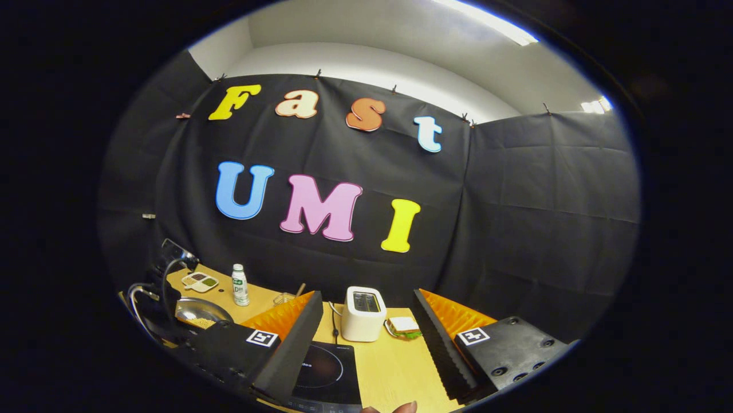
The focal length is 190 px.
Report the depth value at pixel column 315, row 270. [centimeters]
86.3 centimeters.

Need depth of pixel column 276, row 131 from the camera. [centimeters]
81.9 centimeters.

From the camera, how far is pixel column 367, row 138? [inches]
36.2 inches.

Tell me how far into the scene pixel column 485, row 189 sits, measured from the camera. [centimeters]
90.9 centimeters.

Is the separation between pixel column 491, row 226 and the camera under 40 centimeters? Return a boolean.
False

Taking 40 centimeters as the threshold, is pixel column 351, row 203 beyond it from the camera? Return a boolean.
True

